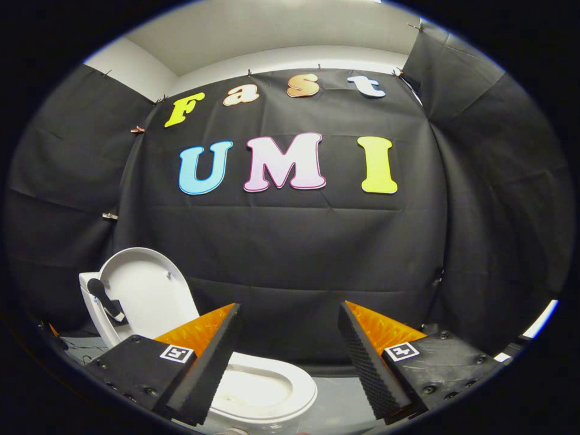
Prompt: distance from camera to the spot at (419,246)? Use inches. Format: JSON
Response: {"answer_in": 27.5}

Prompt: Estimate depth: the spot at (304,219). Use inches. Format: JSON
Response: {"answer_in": 32.4}

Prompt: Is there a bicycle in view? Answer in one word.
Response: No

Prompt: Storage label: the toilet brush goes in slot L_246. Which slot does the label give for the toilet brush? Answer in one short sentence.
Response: The toilet brush goes in slot L_246.

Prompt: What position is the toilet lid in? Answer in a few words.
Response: Open and raised

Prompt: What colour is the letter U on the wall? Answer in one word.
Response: Blue

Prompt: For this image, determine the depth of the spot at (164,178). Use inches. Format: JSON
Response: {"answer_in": 40.6}

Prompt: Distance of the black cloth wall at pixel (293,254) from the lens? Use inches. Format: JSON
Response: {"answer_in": 31.1}

